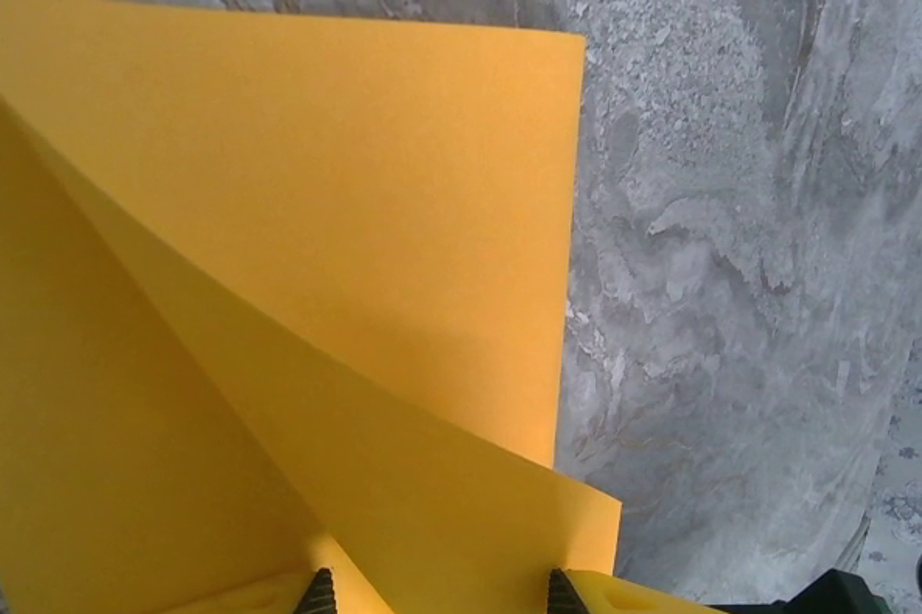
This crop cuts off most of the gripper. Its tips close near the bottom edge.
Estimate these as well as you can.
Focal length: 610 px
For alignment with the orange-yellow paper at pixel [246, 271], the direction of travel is left.
